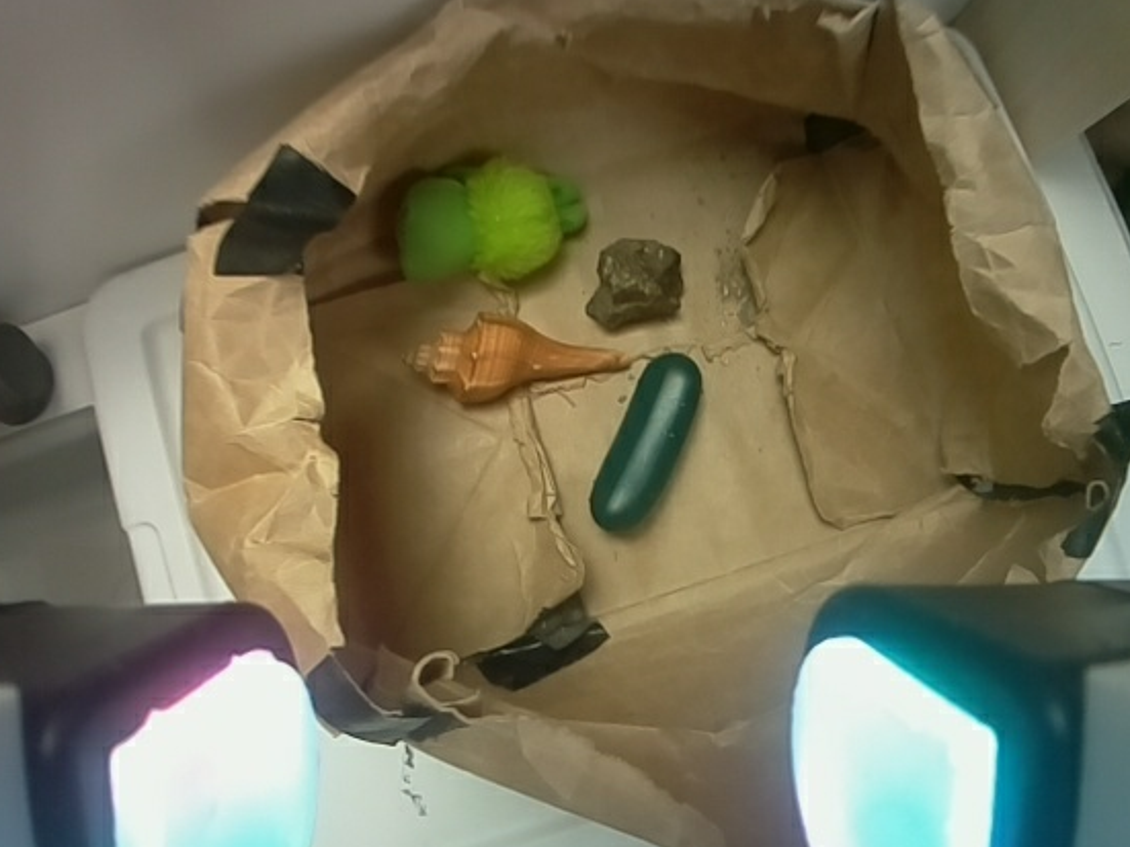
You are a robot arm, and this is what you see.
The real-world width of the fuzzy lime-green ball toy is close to 4.5 cm.
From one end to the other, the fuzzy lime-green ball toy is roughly 7.4 cm.
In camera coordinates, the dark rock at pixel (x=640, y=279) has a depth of 25.3 cm.
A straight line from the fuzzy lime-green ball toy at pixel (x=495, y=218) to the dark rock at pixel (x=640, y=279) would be 5.9 cm long.
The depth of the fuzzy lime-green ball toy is 25.0 cm.
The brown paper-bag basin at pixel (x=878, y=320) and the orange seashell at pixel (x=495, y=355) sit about 15.7 cm from each other.
